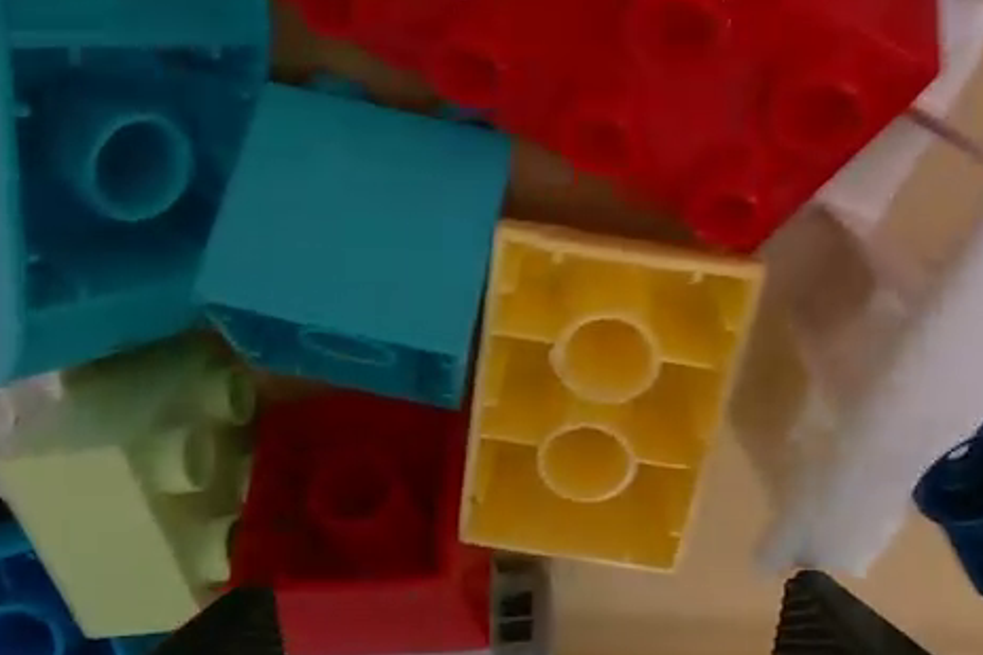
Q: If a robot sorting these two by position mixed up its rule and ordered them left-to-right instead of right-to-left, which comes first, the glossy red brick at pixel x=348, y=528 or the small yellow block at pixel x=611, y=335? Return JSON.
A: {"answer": "the glossy red brick"}
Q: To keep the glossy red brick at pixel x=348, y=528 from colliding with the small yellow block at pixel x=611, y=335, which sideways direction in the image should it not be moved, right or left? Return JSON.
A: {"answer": "right"}
